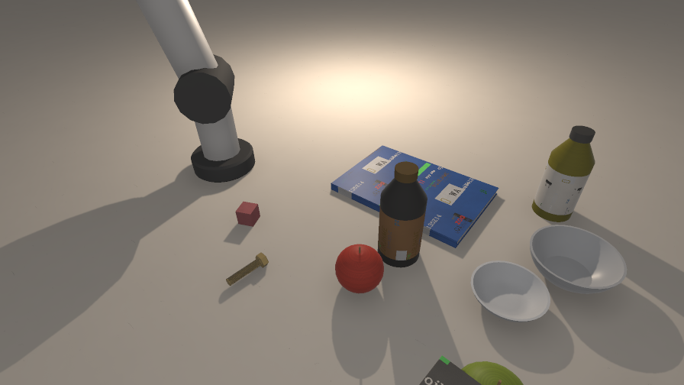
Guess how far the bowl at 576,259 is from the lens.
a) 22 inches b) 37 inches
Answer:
a)
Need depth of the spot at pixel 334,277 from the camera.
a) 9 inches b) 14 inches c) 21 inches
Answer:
c)
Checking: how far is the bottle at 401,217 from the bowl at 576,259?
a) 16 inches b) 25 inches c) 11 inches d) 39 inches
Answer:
c)
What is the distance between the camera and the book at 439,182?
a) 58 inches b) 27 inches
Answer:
b)
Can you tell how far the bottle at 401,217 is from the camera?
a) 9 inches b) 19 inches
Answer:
b)
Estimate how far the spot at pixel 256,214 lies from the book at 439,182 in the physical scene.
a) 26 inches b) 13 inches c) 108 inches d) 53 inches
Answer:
b)
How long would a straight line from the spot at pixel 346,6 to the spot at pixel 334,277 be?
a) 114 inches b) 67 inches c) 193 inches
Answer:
b)
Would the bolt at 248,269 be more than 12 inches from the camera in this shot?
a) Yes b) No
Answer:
a)
